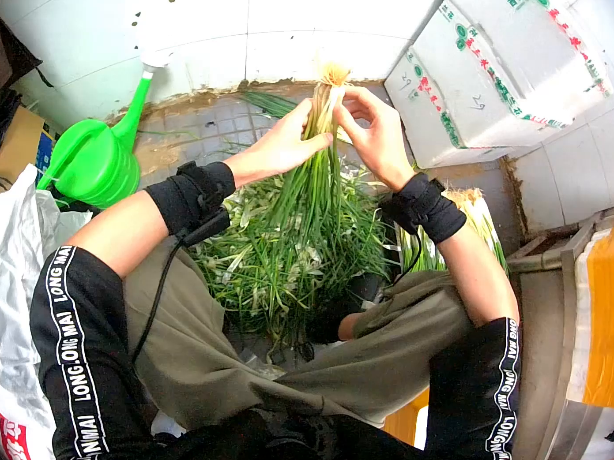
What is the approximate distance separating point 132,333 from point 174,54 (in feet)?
2.411

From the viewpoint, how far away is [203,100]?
83.7 cm

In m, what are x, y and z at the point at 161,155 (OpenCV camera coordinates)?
(-0.484, -0.251, 0.789)

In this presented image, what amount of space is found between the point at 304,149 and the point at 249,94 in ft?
2.347

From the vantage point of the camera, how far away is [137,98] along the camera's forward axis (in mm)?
560

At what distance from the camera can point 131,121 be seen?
597 millimetres

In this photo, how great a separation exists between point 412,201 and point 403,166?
0.148 feet

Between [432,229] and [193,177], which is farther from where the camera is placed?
[432,229]

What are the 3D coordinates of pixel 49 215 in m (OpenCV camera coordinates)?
(-0.548, -0.029, 0.380)

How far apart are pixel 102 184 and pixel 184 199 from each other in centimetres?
51.2

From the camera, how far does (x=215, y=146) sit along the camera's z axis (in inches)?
33.37

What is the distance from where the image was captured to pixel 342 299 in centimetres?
79.4

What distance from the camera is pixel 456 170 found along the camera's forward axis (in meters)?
1.102

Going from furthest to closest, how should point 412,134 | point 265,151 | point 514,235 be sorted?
1. point 514,235
2. point 412,134
3. point 265,151

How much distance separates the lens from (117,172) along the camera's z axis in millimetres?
599

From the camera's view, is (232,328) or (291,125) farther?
(232,328)

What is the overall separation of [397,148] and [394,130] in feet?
0.076

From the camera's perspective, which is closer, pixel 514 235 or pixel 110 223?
pixel 110 223

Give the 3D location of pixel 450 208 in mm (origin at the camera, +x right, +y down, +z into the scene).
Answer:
(181, -26, 305)

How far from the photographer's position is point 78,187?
0.509m

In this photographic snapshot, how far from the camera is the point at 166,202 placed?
247 mm

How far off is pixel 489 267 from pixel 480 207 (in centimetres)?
55.7

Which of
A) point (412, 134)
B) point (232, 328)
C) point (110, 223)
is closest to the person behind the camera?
point (110, 223)
